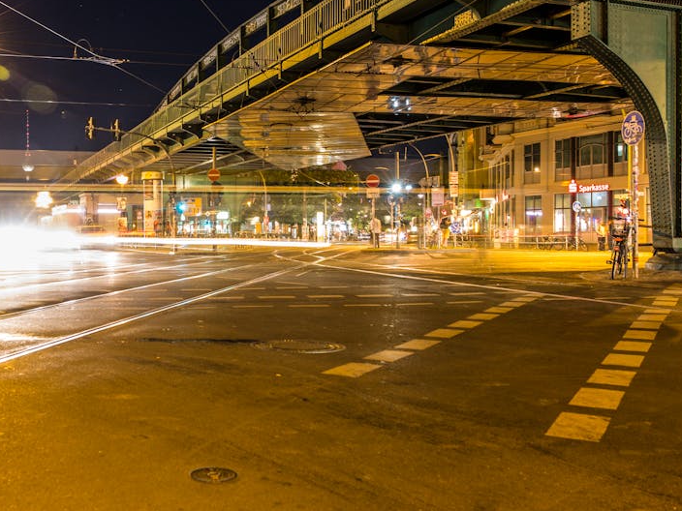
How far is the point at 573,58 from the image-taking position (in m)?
22.6

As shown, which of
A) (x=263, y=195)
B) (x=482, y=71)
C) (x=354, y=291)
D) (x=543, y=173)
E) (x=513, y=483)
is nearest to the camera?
(x=513, y=483)

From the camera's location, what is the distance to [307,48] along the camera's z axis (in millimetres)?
22470

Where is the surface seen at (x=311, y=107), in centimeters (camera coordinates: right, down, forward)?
(-125, -608, 2974)

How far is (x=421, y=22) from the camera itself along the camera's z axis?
66.1ft

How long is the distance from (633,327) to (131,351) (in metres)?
6.77

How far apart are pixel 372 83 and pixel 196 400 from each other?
20799mm

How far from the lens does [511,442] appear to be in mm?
4897

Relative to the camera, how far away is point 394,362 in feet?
24.8

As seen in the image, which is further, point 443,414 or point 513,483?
point 443,414

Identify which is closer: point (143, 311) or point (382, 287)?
point (143, 311)

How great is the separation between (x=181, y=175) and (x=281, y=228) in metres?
20.4

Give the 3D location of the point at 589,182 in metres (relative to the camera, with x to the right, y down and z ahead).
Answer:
(16.16, -4.83, 49.57)

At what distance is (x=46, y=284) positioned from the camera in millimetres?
16396

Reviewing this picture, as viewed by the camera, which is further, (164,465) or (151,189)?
(151,189)

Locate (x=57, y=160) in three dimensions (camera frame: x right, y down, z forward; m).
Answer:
(-30.04, -10.12, 73.90)

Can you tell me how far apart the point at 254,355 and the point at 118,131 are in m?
28.9

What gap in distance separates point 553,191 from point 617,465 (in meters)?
51.0

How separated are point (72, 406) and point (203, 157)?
42532 millimetres

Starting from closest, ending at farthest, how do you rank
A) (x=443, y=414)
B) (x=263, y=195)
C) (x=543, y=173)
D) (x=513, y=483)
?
(x=513, y=483) → (x=443, y=414) → (x=543, y=173) → (x=263, y=195)

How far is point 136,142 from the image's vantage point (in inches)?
1747

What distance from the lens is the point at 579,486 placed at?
13.6ft

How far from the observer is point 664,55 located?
1838 centimetres
